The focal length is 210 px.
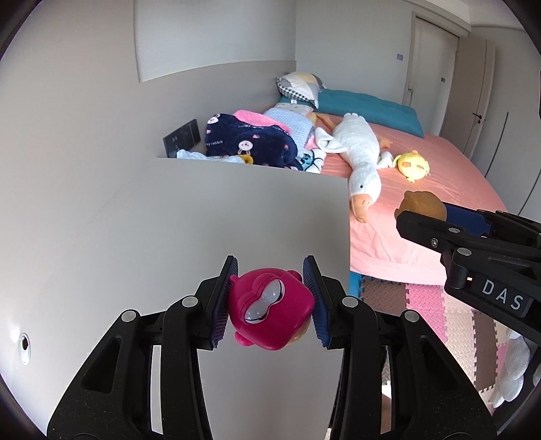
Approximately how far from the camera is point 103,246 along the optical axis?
27.4 centimetres

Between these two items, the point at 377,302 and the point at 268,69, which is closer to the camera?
the point at 377,302

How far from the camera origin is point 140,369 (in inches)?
1.88

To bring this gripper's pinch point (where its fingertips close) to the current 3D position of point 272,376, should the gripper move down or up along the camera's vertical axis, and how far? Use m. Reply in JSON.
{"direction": "down", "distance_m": 0.125}

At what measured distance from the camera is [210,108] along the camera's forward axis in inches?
27.71

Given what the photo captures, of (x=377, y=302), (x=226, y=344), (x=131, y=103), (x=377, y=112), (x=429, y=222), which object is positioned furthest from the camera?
(x=377, y=112)

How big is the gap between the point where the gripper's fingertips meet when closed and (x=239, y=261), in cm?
14.7

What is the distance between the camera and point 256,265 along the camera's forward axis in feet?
0.867

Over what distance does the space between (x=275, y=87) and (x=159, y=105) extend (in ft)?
4.359

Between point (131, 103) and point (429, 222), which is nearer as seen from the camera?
point (429, 222)

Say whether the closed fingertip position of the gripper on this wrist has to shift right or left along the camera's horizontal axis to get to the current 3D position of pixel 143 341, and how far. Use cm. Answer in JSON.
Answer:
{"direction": "left", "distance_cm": 5.2}

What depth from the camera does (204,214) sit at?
1.091 ft

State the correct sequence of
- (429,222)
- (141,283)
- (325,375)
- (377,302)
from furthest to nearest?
(377,302) > (141,283) > (325,375) > (429,222)

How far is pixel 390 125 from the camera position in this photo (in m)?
1.544

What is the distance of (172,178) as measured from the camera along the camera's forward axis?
41.7cm

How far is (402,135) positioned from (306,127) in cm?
109.5

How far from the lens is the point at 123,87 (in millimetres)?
315

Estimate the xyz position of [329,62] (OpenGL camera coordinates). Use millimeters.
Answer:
(750, 2012, -2140)

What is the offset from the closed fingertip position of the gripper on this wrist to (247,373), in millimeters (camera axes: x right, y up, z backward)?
(-25, -124, -35)

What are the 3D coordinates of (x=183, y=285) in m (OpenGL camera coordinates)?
(-0.113, -0.088, -0.238)

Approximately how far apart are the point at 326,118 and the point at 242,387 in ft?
5.492

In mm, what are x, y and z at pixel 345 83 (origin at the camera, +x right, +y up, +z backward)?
(982, 1782, -2287)

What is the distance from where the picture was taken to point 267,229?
12.20 inches

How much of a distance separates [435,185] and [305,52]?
91.98 inches

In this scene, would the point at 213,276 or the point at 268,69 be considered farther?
the point at 268,69

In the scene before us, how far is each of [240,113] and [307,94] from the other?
3.922 feet

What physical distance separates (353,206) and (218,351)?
701 mm
